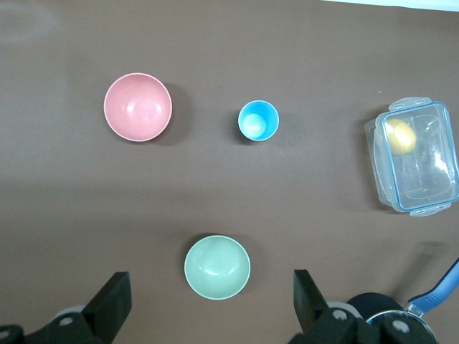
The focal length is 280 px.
Would you mind estimating how wide the mint-green bowl at (217,261) is (millimeters)? Roughly is fine. approximately 139 millimetres
is the blue bowl at (259,117) thinner than 200 millimetres across
(Y/N) Y
